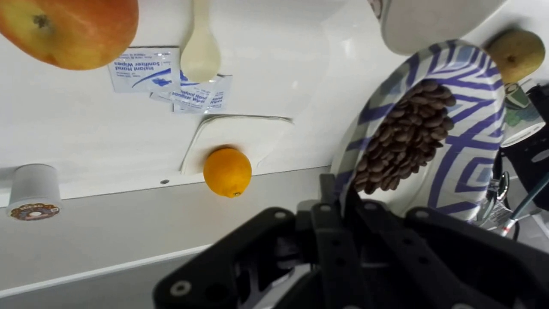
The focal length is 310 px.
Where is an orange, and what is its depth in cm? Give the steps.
Position in the image: (227, 166)
Opposite edges: (204, 165), (250, 178)
Apparent size = √((250 − 204)² + (178 − 165)²) = 48 px
Physical size ≈ 6.2 cm
Depth = focal length × physical size ÷ apparent size = 310 × 6.2 ÷ 48 = 40.0 cm
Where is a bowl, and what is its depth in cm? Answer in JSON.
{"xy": [447, 188], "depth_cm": 19.5}
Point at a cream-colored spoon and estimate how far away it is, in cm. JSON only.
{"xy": [200, 55], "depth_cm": 27.0}
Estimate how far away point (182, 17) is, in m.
0.242
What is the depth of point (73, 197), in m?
0.401
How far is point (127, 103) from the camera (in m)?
0.298
